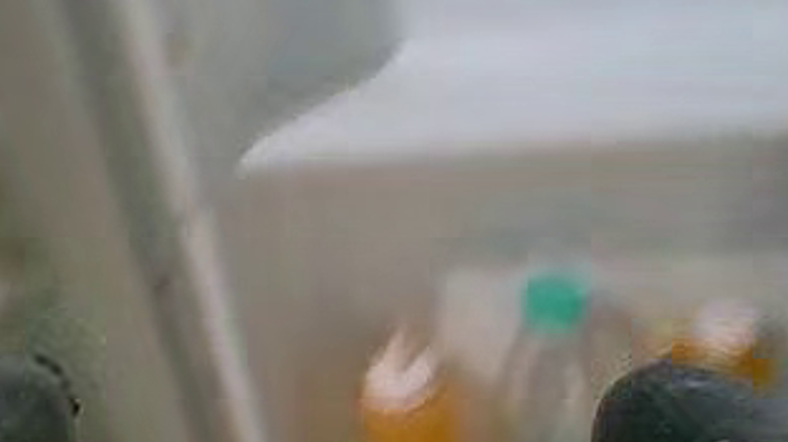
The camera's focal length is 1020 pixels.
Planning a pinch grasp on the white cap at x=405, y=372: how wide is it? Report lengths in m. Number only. 0.036
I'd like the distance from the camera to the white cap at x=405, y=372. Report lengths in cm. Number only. 54.7
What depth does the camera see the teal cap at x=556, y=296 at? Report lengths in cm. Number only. 50.0
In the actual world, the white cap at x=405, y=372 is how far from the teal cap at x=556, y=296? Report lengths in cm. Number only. 9.1
